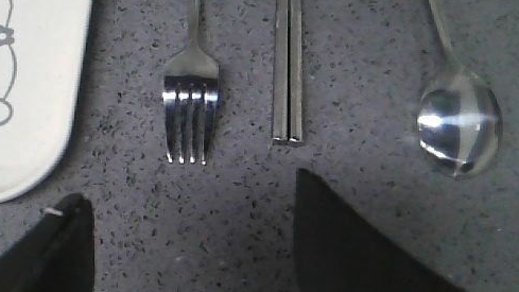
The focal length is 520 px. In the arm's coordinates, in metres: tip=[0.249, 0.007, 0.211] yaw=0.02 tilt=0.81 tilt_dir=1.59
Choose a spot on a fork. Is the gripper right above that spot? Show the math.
Fork: at (191, 71)
Where the gripper would land: (200, 277)
Offset right in the picture ≈ -0.001 m
Offset up in the picture ≈ 0.083 m
Picture right, in the arm's axes = (cos(yaw), sin(yaw)) = (cos(0.02), sin(0.02)) = (1.000, 0.020)
Picture up, in the arm's axes = (-sin(yaw), cos(yaw)) = (-0.020, 1.000)
Move = offset right × picture right + offset up × picture up = -0.001 × (1.000, 0.020) + 0.083 × (-0.020, 1.000) = (-0.003, 0.083) m
Target = tip + move = (0.249, 0.007) + (-0.003, 0.083) = (0.246, 0.090) m
Length of the move = √((-0.003)² + 0.083²) = 0.083 m
Lined up (within 0.02 m)? 0.083 ≥ 0.02, so no
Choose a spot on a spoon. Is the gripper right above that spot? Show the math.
Spoon: at (460, 114)
Where the gripper would land: (200, 277)
Offset right in the picture ≈ 0.117 m
Offset up in the picture ≈ 0.067 m
Picture right, in the arm's axes = (cos(yaw), sin(yaw)) = (cos(0.02), sin(0.02)) = (1.000, 0.020)
Picture up, in the arm's axes = (-sin(yaw), cos(yaw)) = (-0.020, 1.000)
Move = offset right × picture right + offset up × picture up = 0.117 × (1.000, 0.020) + 0.067 × (-0.020, 1.000) = (0.116, 0.069) m
Target = tip + move = (0.249, 0.007) + (0.116, 0.069) = (0.365, 0.076) m
Length of the move = √(0.116² + 0.069²) = 0.135 m
Lined up (within 0.02 m)? 0.135 ≥ 0.02, so no
